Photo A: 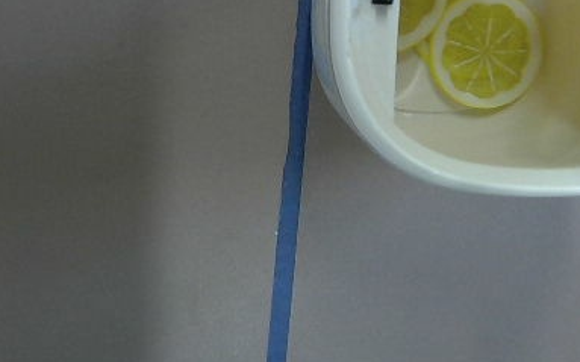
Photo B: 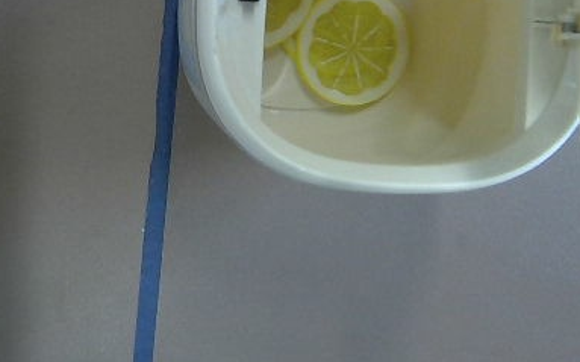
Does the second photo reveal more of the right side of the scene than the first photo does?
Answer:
yes
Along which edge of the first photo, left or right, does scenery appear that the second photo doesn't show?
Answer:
left
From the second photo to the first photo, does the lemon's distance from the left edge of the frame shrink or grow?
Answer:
grow
